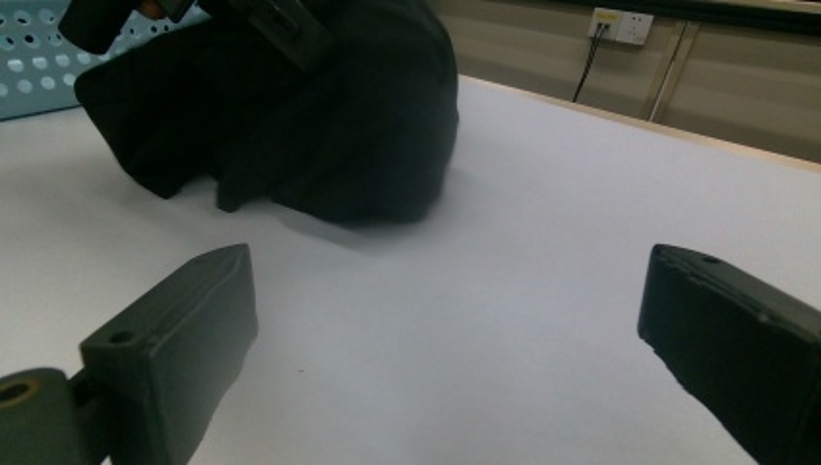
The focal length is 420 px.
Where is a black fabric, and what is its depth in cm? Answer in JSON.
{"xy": [330, 140], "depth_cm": 23.5}
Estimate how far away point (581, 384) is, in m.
0.166
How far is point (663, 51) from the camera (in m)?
1.232
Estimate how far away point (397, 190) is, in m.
0.241
